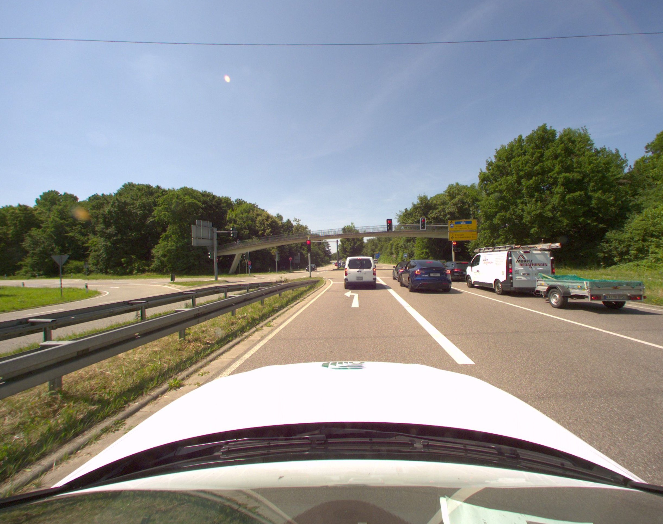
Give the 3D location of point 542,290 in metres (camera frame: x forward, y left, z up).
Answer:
(8.95, -7.36, -0.98)

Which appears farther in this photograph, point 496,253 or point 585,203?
point 585,203

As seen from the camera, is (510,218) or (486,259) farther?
(510,218)

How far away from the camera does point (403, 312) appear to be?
770 centimetres

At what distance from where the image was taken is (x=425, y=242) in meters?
51.0

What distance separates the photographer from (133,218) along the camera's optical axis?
207 ft

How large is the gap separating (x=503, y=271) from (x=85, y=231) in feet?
287

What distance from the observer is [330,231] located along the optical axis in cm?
4691

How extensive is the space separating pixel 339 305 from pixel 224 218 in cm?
5975

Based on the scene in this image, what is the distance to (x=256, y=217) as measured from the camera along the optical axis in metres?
70.5

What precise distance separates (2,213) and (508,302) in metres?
104

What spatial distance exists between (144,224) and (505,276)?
68.3 m

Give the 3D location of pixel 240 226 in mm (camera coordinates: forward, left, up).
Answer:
(62264, 21108, 8186)

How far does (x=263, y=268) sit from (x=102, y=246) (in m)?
32.7

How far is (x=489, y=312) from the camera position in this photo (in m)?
7.45

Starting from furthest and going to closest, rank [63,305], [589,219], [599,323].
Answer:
[589,219]
[63,305]
[599,323]

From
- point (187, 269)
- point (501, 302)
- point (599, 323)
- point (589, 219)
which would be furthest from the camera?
point (187, 269)

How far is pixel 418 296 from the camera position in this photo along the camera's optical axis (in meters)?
11.2

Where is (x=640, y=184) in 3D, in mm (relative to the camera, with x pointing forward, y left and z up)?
(24469, -29723, 7309)

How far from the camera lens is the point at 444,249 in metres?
47.0

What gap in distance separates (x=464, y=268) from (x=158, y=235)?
65343mm

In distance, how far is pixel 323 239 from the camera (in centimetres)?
4839

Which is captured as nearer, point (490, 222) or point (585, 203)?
point (585, 203)
